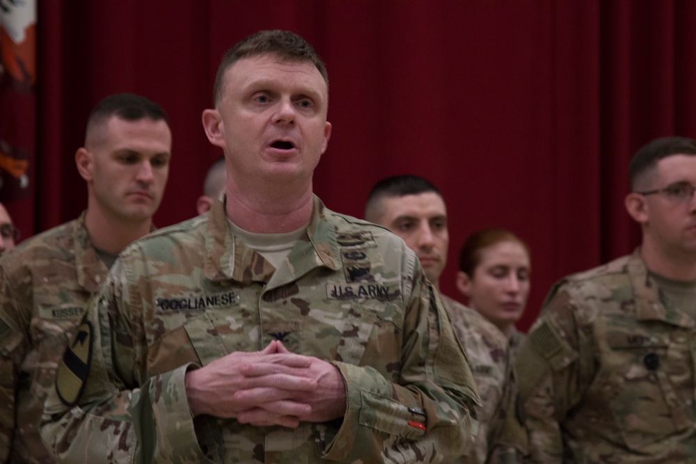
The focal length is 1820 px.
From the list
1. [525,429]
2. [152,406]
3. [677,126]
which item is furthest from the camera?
[677,126]

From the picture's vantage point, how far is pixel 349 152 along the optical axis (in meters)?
8.48

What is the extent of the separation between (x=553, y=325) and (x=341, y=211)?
2329mm

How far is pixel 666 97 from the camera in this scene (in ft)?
29.8

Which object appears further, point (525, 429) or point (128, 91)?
point (128, 91)

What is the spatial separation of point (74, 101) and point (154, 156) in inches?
81.5

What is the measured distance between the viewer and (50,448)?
3.43 m

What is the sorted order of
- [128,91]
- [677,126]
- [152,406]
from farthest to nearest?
1. [677,126]
2. [128,91]
3. [152,406]

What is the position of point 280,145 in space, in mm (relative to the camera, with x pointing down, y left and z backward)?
(-170, 132, -3576)

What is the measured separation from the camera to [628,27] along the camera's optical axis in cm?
896

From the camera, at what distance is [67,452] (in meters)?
3.29

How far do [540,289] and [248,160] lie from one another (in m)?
5.51

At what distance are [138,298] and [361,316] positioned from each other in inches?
16.7

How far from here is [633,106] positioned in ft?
30.4

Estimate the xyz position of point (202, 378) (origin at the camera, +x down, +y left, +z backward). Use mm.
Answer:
(257, 256, -3195)

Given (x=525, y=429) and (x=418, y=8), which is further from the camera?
(x=418, y=8)

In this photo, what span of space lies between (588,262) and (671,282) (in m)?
2.56

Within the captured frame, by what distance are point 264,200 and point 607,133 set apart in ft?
19.0

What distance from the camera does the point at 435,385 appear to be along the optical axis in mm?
3469

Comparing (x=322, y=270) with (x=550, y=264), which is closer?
(x=322, y=270)

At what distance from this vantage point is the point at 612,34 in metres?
9.03

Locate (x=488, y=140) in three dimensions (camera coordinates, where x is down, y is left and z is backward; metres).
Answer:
(-0.45, -0.69, -8.96)

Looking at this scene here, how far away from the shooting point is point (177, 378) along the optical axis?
10.5ft
